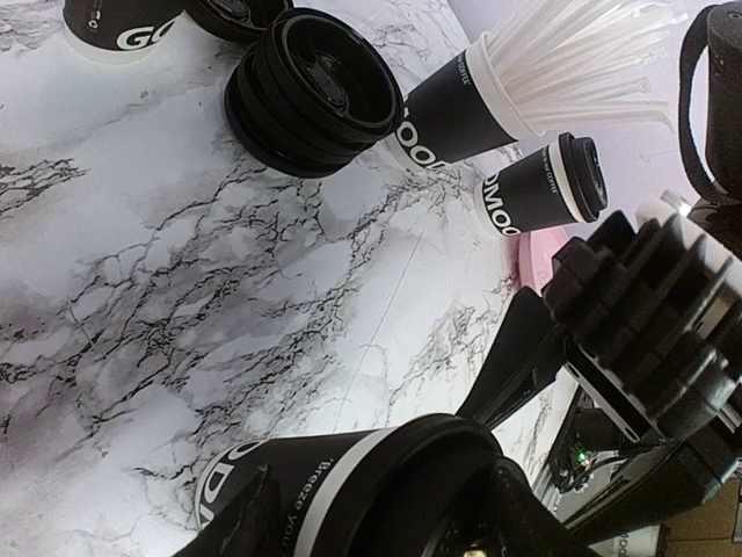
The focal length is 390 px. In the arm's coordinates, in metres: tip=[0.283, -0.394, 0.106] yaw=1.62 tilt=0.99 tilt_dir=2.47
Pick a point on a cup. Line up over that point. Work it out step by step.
Cup: at (290, 487)
Going straight down, the gripper lands at: (382, 490)
Gap right in the picture: about -0.018 m
Gap up in the picture: about 0.001 m
Picture right, in the arm's axes = (cos(yaw), sin(yaw)) = (cos(1.62), sin(1.62)) = (-0.049, 0.999)
Picture up, in the arm's axes = (-sin(yaw), cos(yaw)) = (-0.999, -0.049)
Move = gap right * picture right + gap up * picture up = -0.018 * (-0.049, 0.999) + 0.001 * (-0.999, -0.049) = (0.000, -0.018) m
Target = tip + move = (0.283, -0.394) + (0.000, -0.018) = (0.283, -0.412) m
Distance to move = sqrt(0.000^2 + (-0.018)^2) = 0.018 m
Already lined up (within 0.02 m)? 0.018 < 0.02, so yes
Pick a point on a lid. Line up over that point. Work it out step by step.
Lid: at (441, 447)
Going straight down, the gripper lands at: (382, 490)
Gap right in the picture: about 0.010 m
Gap up in the picture: about 0.012 m
Picture right, in the arm's axes = (cos(yaw), sin(yaw)) = (cos(1.62), sin(1.62)) = (-0.049, 0.999)
Picture up, in the arm's axes = (-sin(yaw), cos(yaw)) = (-0.999, -0.049)
Move = gap right * picture right + gap up * picture up = 0.010 * (-0.049, 0.999) + 0.012 * (-0.999, -0.049) = (-0.012, 0.009) m
Target = tip + move = (0.283, -0.394) + (-0.012, 0.009) = (0.271, -0.385) m
Distance to move = sqrt((-0.012)^2 + 0.009^2) = 0.015 m
Already lined up (within 0.02 m)? 0.015 < 0.02, so yes
